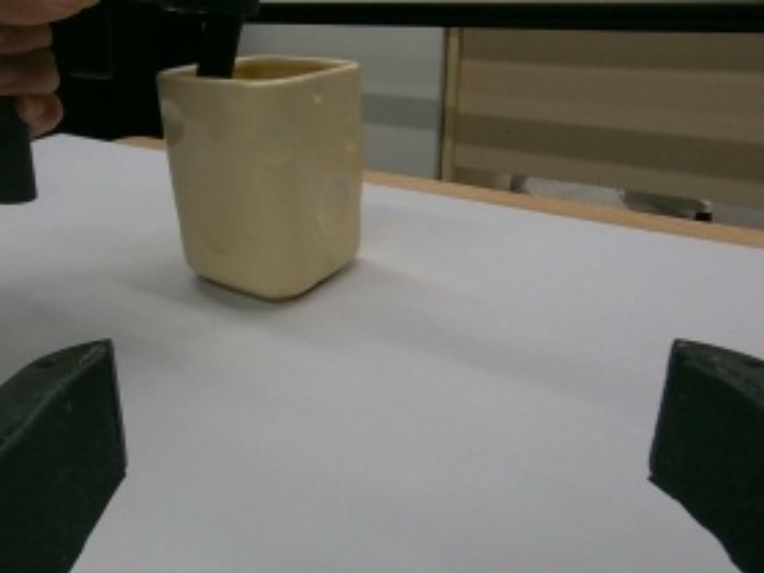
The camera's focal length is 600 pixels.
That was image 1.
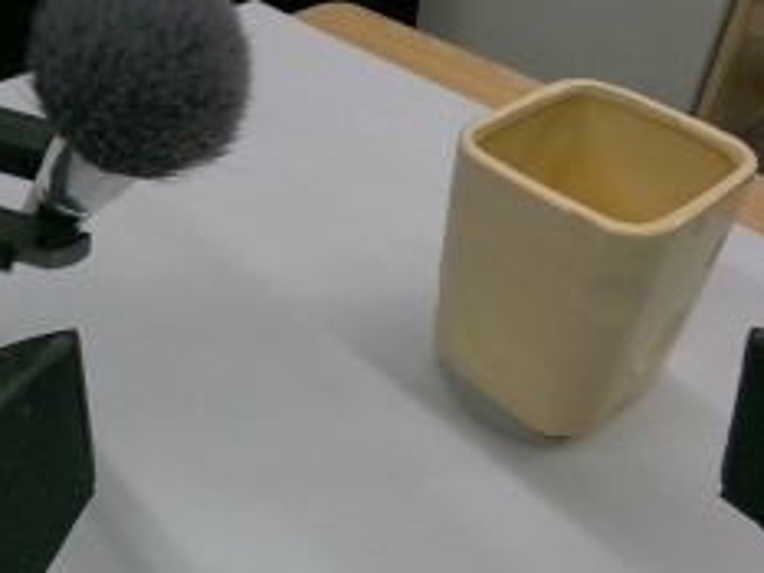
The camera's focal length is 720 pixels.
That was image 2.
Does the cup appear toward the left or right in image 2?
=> right
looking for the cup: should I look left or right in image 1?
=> left
